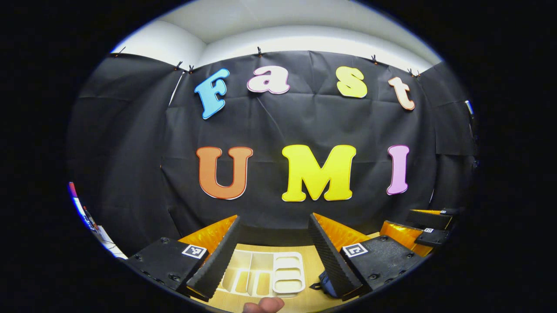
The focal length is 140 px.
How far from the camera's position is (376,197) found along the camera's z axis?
0.564 metres

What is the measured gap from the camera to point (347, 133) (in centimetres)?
55.8

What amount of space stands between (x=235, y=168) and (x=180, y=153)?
0.322m

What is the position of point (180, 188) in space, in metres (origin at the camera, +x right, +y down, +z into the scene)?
(-0.518, 0.191, 0.597)

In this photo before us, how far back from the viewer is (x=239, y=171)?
599 mm

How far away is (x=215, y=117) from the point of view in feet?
1.924

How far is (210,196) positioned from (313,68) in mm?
903

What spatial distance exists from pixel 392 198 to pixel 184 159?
1155 millimetres

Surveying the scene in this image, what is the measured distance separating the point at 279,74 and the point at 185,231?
114.6 centimetres

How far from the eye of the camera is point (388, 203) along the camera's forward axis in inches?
22.06

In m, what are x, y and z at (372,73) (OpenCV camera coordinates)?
(0.568, -0.574, 0.537)

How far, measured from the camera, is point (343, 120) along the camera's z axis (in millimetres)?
556

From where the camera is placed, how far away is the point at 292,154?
56.3 centimetres

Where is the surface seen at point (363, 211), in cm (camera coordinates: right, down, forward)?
(44.7, 32.3, 57.4)

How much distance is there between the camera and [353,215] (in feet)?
1.902

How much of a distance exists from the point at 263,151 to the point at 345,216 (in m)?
0.537

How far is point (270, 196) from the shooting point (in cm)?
60.1

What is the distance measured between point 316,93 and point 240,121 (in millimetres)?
380
